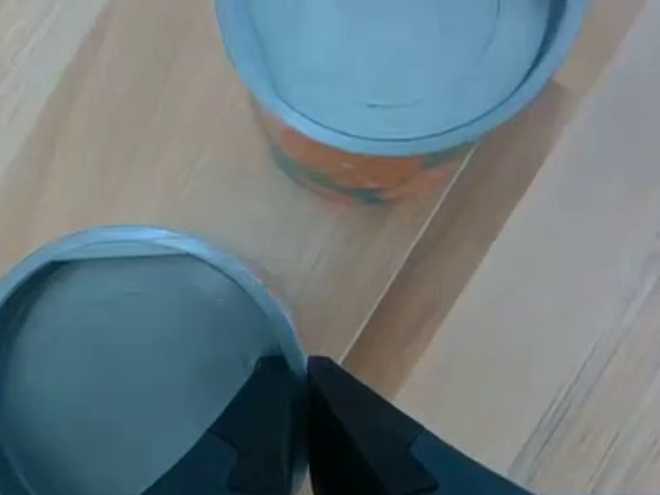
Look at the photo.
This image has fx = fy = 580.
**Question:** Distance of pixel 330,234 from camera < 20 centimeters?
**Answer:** Yes.

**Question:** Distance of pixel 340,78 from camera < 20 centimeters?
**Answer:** Yes.

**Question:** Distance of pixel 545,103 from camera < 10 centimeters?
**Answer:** No.

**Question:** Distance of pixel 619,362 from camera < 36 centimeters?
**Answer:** Yes.

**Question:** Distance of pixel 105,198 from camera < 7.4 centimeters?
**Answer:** No.

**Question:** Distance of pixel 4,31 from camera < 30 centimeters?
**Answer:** Yes.

